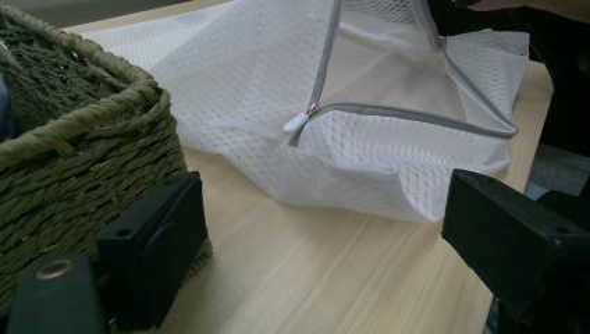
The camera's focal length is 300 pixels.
The surface at (x=156, y=117) is how far from the camera? (in cm) A rough figure will do. 10cm.
Tell me the distance between the camera and the surface at (x=89, y=177). (in cm) A rough figure will do. 10cm from the camera.
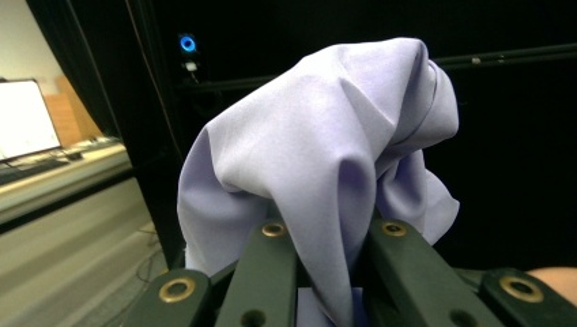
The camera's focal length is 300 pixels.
The surface at (x=327, y=14) is how far from the camera? (in cm) A rough figure will do. 112cm.
Tell me the distance between the camera and the surface at (x=114, y=265). (in cm) A rough figure will do. 159cm from the camera.
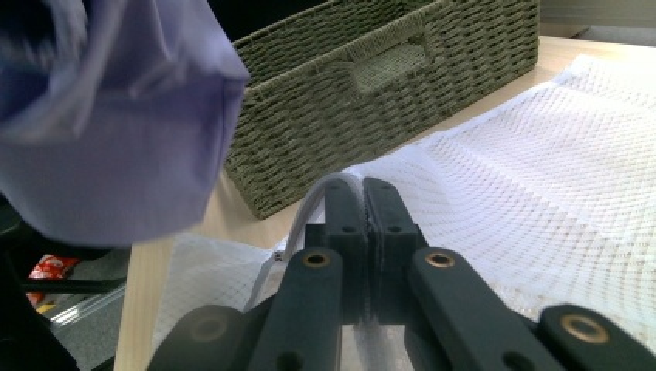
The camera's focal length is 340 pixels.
The surface at (x=361, y=306) is how far from the camera? (in cm) A rough figure will do. 9cm.
Tell me the distance between the camera and the surface at (x=625, y=224). (in cm) A rough figure will do. 21cm from the camera.
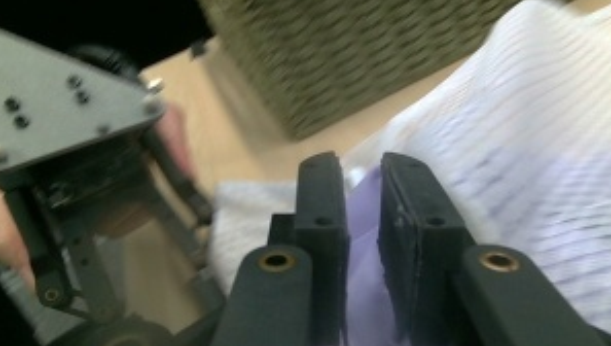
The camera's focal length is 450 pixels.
The surface at (x=340, y=279) is how far from the camera? (in cm) A rough figure will do. 8cm.
Tell me the distance between the camera and the surface at (x=449, y=291). (in cm) A rough figure will do. 7cm from the camera.
